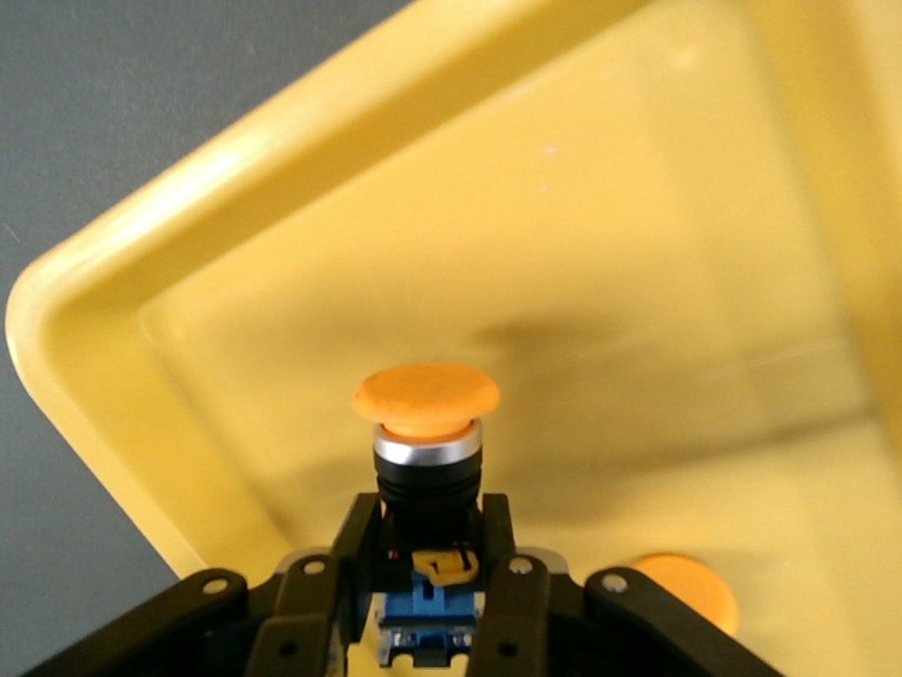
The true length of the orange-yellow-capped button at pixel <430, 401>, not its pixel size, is 4cm.
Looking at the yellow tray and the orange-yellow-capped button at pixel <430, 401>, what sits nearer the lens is the orange-yellow-capped button.
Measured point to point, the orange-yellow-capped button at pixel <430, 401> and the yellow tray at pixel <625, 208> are 8cm apart.
